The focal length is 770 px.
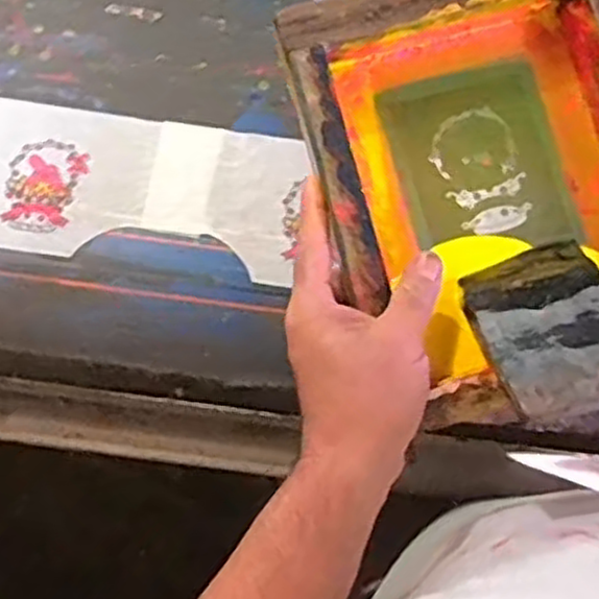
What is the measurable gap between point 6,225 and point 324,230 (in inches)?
12.38

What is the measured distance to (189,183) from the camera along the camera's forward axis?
2.179 ft

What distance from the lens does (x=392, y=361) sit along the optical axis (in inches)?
16.82

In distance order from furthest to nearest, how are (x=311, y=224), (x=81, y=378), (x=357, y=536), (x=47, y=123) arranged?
(x=47, y=123) > (x=81, y=378) > (x=311, y=224) > (x=357, y=536)

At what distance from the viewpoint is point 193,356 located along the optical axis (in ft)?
2.040

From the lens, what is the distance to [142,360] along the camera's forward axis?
62.2cm

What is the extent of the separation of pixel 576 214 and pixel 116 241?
36.3 centimetres

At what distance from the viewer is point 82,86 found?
0.696 m

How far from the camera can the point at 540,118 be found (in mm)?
518

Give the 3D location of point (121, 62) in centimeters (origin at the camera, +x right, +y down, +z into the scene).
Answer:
(-16.7, -22.2, 71.1)

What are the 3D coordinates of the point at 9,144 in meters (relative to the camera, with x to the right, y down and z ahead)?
(-0.254, -0.137, 0.674)

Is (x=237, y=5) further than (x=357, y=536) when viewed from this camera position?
Yes

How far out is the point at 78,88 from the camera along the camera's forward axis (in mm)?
695

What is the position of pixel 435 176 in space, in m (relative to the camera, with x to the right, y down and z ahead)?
(0.091, -0.082, 0.510)

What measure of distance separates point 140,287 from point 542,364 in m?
0.333

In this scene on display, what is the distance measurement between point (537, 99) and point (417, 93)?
8.3 centimetres

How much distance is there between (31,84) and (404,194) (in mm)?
388

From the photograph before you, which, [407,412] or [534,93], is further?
[534,93]

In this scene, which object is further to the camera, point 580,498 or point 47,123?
point 47,123

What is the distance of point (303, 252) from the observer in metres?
0.470

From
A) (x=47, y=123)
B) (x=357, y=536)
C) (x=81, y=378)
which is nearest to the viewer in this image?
(x=357, y=536)

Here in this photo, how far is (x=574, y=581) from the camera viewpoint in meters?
0.356

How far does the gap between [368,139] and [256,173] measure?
178 millimetres
